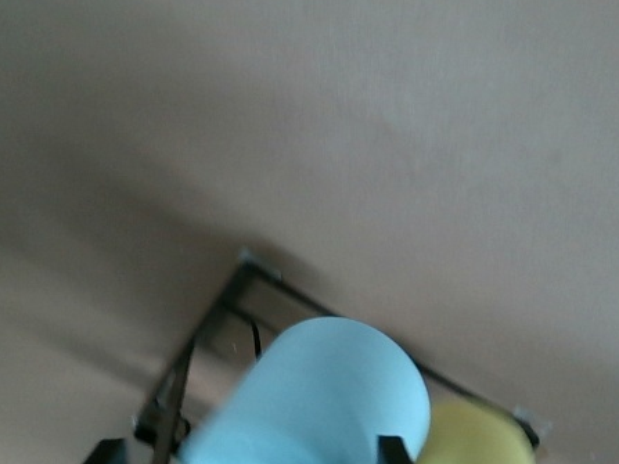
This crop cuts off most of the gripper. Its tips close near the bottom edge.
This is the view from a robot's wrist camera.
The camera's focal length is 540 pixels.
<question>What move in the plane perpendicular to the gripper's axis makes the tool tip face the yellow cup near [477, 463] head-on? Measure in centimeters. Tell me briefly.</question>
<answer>Translate 11.0 cm to the right and 5.8 cm down.</answer>
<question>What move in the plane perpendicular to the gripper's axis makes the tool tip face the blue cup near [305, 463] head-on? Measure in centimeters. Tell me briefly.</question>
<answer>Translate 1.6 cm to the right and 0.0 cm down.</answer>
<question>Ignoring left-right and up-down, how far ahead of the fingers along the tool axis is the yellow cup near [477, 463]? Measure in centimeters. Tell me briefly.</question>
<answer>About 11.2 cm along the axis.</answer>
